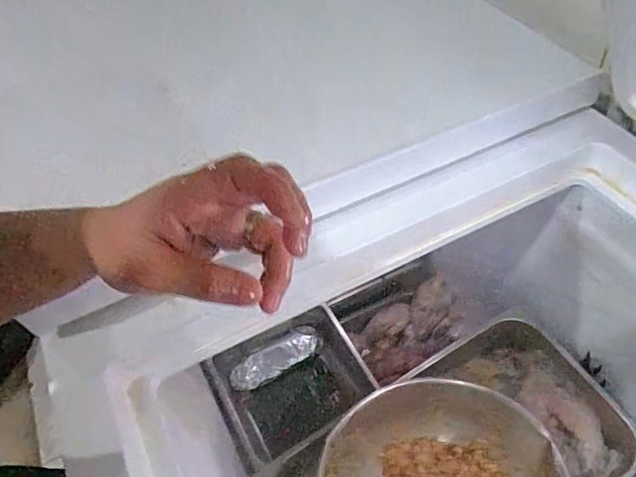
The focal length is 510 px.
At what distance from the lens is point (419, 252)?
22.70 inches

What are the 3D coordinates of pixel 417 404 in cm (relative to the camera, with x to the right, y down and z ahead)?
(15.8, 26.4, 76.5)

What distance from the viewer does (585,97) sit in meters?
0.640

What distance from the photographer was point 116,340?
20.97 inches

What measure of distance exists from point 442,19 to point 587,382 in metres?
0.644

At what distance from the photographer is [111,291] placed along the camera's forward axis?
53.7 centimetres

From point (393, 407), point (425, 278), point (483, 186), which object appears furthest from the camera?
point (425, 278)

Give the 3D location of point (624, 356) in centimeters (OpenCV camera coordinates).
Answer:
(47.7, 18.2, 70.5)

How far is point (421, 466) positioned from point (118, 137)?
5.813 feet

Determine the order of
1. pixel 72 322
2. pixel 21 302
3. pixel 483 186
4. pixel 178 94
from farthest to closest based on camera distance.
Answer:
pixel 178 94 > pixel 483 186 > pixel 72 322 > pixel 21 302

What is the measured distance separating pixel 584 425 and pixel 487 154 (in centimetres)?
47.2

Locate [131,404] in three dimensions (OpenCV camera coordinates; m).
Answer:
(-0.174, 0.161, 0.508)

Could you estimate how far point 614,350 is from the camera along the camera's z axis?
0.720 m

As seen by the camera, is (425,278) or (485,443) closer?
(485,443)

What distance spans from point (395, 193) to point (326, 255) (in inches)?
4.57

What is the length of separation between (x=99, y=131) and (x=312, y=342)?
141.9 cm

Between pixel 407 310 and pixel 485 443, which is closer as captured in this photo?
pixel 485 443

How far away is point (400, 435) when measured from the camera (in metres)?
0.735

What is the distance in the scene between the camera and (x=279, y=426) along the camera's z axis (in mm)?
1031

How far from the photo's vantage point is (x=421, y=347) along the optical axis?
116.9 centimetres

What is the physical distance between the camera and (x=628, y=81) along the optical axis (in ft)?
2.224

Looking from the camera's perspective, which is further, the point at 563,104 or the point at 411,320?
the point at 411,320

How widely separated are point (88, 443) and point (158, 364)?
107 millimetres
